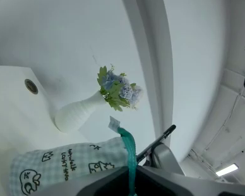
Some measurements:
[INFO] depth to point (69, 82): 51.9 cm
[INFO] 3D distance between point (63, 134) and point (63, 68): 35.2 cm
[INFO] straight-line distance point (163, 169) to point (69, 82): 58.3 cm
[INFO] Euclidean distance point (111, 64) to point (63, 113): 40.4 cm
